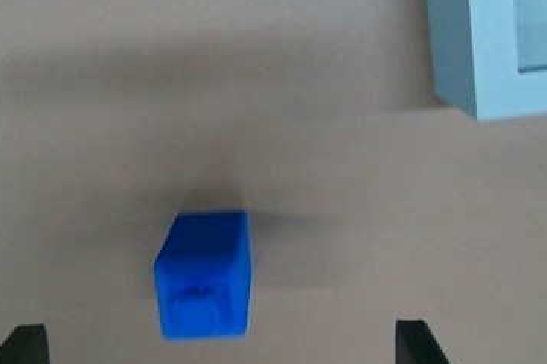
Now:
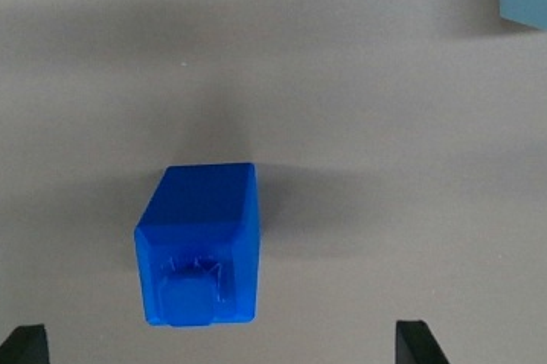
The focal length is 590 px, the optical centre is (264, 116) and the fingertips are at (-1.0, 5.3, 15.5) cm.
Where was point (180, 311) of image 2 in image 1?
[188, 328]
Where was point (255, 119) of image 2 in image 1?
[246, 176]
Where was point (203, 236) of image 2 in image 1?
[206, 268]
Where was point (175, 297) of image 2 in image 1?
[185, 316]
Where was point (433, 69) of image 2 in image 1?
[384, 134]
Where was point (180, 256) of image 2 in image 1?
[188, 284]
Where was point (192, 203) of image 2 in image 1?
[197, 242]
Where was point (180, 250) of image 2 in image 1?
[188, 279]
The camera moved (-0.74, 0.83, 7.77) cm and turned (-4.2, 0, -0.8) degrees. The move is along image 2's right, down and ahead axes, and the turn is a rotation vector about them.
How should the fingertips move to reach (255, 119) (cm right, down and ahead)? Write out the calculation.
Same point in image 1: (246, 176)
Lens distortion: small
Corrected for the turn = (246, 176) rotated by (4.2, 0, 0.8) degrees = (246, 132)
Parallax in y = 132 - 119 = 13 px
Pixels from centre = 132 - 116 = 16 px
Depth = (focal length · move down - pixels from centre · move ahead) / parallax = (590 · 0.83 - 16 · 7.77) / 13 = (489.7 - 124.32) / 13 = 365.38 / 13 = 28.1 cm
Right of the camera = (x - centre x) · depth / focal length = (255 - 264) · 28.1 / 590 = -0.4 cm
Down from the camera = (y - centre y) · depth / focal length = (119 - 116) · 28.1 / 590 = 0.1 cm
Offset = (right, down, depth) - fingertips = (-0.4, 0.1, 28.1) - (-1.0, 5.3, 15.5) = (0.6, -5.2, 12.6) cm
If I closed now, would that point be between the fingertips? no
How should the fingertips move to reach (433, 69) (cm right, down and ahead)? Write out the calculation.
Same point in image 1: (384, 134)
Lens distortion: small
Corrected for the turn = (384, 134) rotated by (4.2, 0, 0.8) degrees = (384, 92)
Parallax in x = 384 - 433 = -49 px
Pixels from centre = 384 - 264 = 120 px
Depth = (focal length · move right - pixels from centre · move ahead) / parallax = (590 · (-0.74) - 120 · 7.77) / (-49) = (-436.6 - 932.4) / (-49) = -1369 / (-49) = 27.9 cm
Right of the camera = (x - centre x) · depth / focal length = (433 - 264) · 27.9 / 590 = 8.0 cm
Down from the camera = (y - centre y) · depth / focal length = (69 - 116) · 27.9 / 590 = -2.2 cm
Offset = (right, down, depth) - fingertips = (8.0, -2.2, 27.9) - (-1.0, 5.3, 15.5) = (9.0, -7.5, 12.4) cm
If I closed now, would that point be between the fingertips? no
